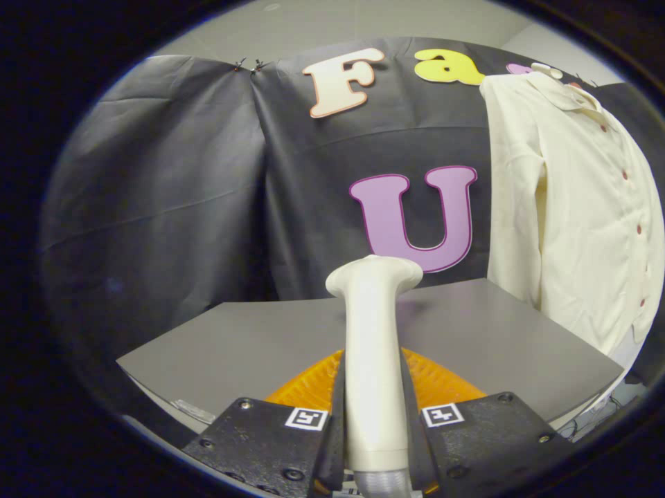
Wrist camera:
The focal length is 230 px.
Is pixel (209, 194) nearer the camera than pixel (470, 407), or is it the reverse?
That would be pixel (470, 407).
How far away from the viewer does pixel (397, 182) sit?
Close to 511 mm.
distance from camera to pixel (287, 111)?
570 mm from the camera.
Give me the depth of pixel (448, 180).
Estimated at 455 mm.
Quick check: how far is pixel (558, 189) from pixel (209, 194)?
I get 609 mm.
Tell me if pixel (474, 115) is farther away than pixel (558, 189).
yes
